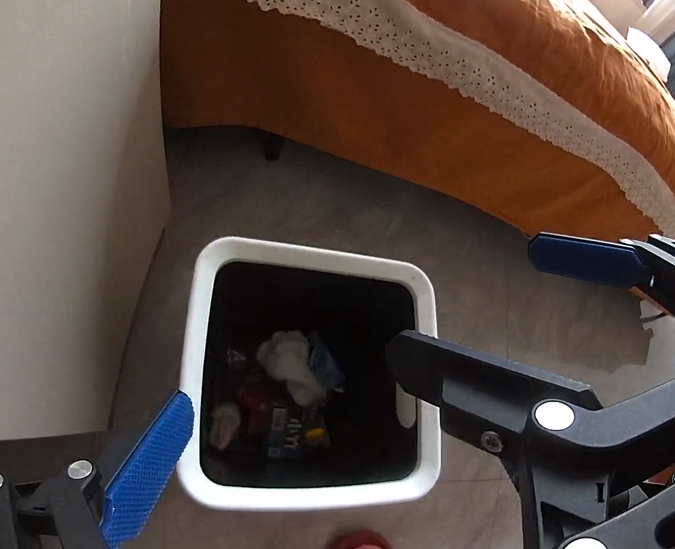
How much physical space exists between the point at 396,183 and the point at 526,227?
0.295 m

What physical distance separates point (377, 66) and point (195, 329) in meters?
0.370

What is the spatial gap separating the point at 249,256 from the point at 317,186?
0.444 meters

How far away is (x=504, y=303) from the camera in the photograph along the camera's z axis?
739 millimetres

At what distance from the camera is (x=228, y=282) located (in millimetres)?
309

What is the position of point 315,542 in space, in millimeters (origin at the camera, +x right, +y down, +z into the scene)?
(-34, 415, 445)

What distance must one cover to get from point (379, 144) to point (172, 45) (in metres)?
0.348

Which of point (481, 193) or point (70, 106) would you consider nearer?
point (70, 106)

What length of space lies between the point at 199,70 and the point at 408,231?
0.498 metres

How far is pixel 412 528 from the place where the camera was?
0.495 meters

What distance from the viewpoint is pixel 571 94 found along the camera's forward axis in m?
0.357

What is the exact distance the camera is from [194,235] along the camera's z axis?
57.7 cm

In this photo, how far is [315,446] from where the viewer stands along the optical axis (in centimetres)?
45.5

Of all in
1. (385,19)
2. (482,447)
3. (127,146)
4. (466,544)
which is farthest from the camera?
(466,544)

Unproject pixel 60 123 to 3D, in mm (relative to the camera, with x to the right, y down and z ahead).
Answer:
(-163, -93, 152)

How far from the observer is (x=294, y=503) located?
8.49 inches

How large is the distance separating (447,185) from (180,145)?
0.516m

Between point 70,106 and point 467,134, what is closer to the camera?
point 70,106

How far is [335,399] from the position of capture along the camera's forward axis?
475 millimetres

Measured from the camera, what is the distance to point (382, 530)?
48.1 cm

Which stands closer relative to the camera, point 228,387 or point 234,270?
point 234,270

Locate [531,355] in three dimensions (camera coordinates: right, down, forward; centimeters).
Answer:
(44.0, 17.6, 71.3)

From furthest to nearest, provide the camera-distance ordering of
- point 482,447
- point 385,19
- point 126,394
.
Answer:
1. point 126,394
2. point 385,19
3. point 482,447
